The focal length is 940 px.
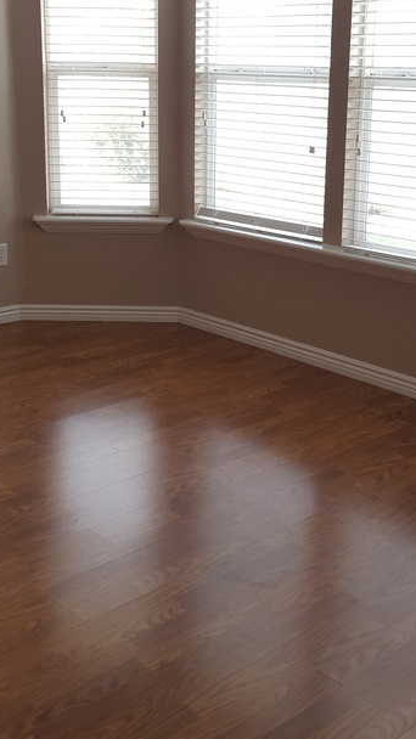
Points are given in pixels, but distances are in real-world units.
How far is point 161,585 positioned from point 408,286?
1893mm

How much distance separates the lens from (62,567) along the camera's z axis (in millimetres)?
2810

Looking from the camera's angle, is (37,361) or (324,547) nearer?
(324,547)

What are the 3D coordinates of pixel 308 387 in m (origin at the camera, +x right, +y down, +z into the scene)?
(0.45, 0.07, 4.26)

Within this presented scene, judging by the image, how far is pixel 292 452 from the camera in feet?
11.8

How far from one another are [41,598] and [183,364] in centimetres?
201

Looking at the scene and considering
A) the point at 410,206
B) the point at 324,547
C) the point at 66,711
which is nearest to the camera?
the point at 66,711

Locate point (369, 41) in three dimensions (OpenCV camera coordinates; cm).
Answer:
(69, -141, 389)

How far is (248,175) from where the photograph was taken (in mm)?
4606

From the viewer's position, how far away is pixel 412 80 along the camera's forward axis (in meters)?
3.76

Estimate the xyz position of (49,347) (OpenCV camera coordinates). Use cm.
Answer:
(-80, -12, 475)

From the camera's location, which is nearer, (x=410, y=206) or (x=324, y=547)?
(x=324, y=547)

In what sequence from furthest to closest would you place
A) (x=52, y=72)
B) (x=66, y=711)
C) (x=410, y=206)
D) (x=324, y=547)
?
1. (x=52, y=72)
2. (x=410, y=206)
3. (x=324, y=547)
4. (x=66, y=711)

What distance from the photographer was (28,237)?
508 cm

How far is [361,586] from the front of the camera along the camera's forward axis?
2748 mm

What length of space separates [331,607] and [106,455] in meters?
1.19

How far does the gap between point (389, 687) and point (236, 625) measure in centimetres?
43

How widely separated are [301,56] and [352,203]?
0.73m

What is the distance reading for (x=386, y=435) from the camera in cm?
374

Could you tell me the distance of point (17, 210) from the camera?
5.04 m

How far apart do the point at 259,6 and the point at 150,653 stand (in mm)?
3072

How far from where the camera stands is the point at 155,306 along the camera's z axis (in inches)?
204

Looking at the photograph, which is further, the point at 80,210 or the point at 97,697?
the point at 80,210
